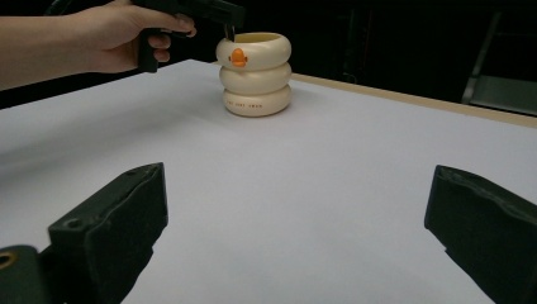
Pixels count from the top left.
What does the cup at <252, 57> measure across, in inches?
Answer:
Approximately 3.8 inches.
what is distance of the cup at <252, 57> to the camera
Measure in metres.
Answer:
I'd estimate 0.341 metres.
